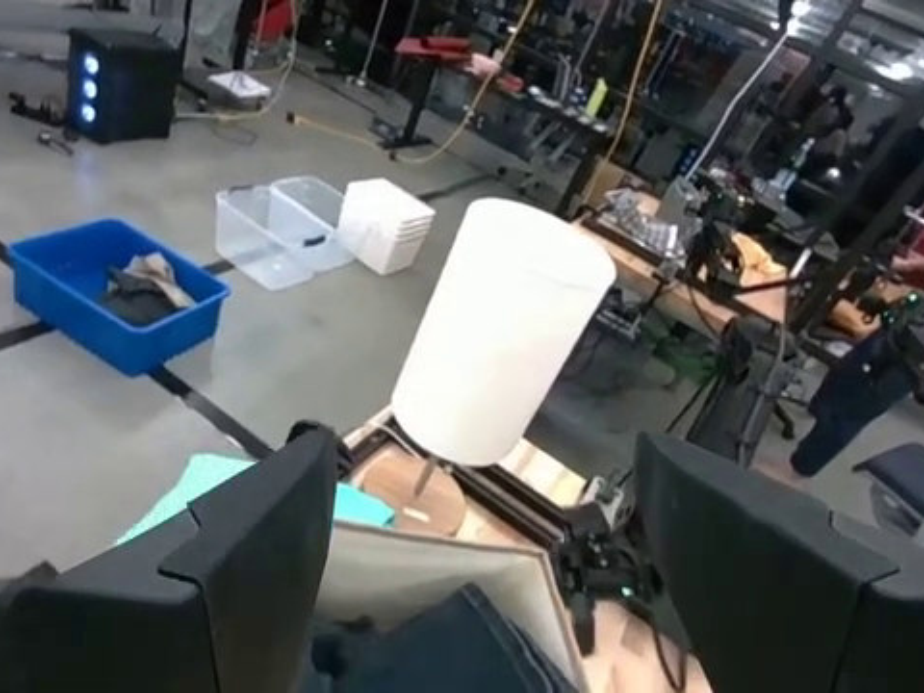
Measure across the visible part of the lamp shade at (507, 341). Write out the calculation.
Physical span: about 15.0 cm
Opposite edges: (430, 303), (561, 368)
Span in the image = sqrt((561 - 430)^2 + (368 - 303)^2) = 146 px
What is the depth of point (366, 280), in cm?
286.4
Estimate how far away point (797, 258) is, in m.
2.517
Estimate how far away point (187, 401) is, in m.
1.918
